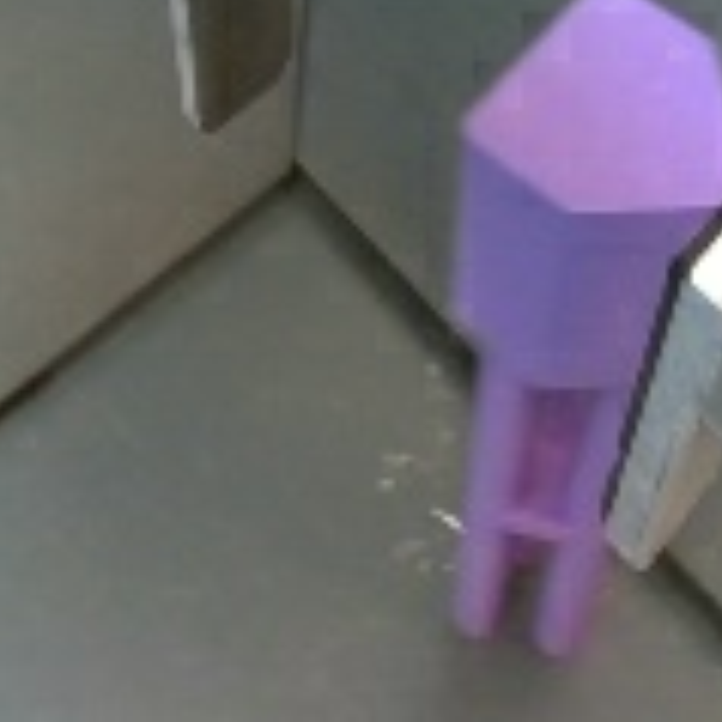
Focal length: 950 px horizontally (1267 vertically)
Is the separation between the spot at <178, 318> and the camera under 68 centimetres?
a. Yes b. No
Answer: a
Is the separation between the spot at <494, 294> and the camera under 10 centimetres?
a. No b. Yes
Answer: a
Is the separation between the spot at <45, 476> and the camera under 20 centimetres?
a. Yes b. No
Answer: b
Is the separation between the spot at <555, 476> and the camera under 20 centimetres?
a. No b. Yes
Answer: a
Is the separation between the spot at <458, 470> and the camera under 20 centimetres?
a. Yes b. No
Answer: b
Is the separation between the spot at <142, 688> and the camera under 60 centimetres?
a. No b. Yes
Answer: b
